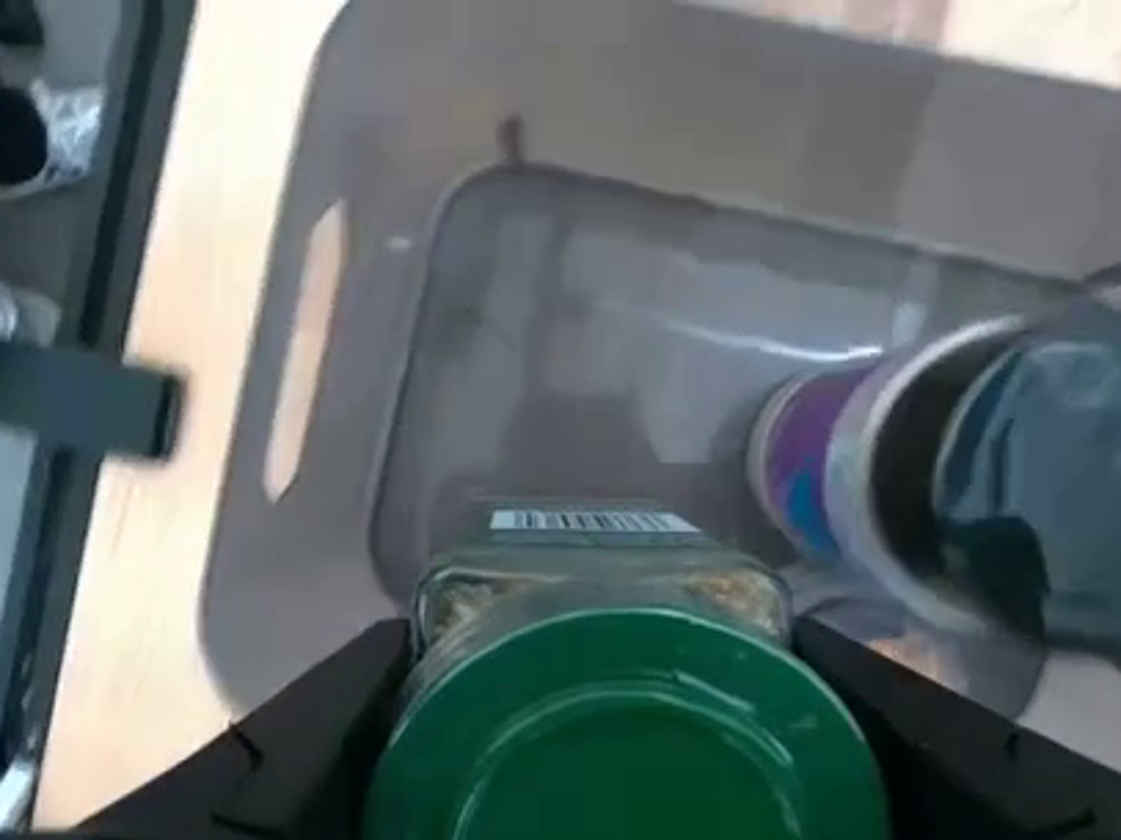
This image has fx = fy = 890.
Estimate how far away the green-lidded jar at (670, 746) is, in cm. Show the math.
Physical size ~ 3.9 cm
Edge pixels: (386, 746), (868, 746)
Apparent size = 868 - 386 = 482 px
Distance from the camera = focal length * physical size / apparent size = 890 * 3.9 / 482 = 7.2 cm
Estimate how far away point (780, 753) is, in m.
0.069
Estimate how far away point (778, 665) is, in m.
0.072
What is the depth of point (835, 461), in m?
0.145
